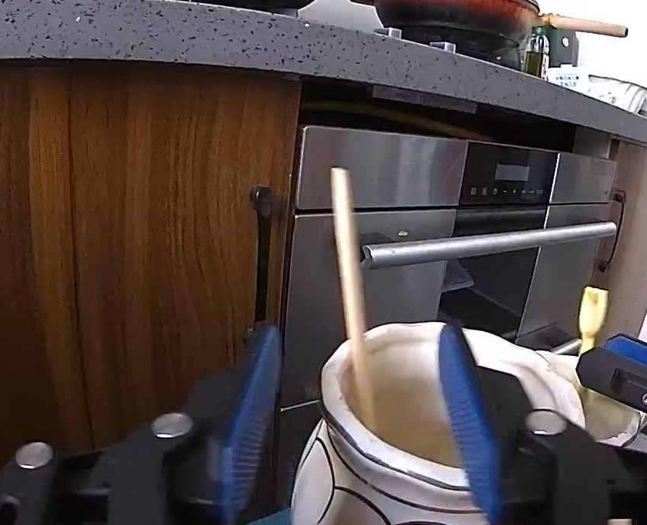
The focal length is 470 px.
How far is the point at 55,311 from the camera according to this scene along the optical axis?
1.084ft

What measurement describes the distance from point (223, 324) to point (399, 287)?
7.72 inches

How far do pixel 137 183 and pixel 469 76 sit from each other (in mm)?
319

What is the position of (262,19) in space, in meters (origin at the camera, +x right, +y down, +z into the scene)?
(-0.046, -0.173, 0.306)

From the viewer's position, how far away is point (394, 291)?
506 millimetres

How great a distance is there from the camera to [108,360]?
1.204ft

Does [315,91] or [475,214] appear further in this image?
[475,214]

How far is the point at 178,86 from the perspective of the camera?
0.321 meters

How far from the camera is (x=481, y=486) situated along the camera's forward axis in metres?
0.078

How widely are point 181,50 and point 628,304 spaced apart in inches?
41.48

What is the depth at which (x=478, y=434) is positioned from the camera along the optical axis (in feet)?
0.275

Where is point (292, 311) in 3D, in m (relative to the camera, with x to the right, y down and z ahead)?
(-0.029, 0.046, 0.445)

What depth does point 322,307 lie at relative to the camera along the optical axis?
1.515 feet

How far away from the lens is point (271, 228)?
40.3cm

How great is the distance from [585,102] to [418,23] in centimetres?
33.6

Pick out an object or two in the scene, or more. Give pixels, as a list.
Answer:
- wooden stick (351,286)

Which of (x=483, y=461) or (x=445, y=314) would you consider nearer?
(x=483, y=461)

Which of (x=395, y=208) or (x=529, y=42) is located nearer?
(x=395, y=208)
